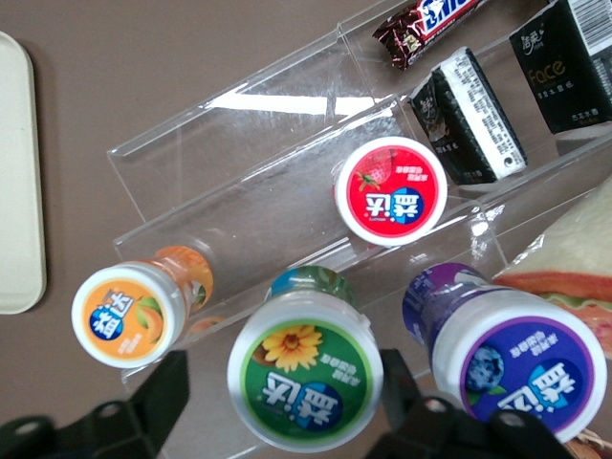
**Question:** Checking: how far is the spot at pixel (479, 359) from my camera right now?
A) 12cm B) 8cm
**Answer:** A

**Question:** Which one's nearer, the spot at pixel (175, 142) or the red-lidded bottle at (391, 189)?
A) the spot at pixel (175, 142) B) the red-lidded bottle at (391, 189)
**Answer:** B

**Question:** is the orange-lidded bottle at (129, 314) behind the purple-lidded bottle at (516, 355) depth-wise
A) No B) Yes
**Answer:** B

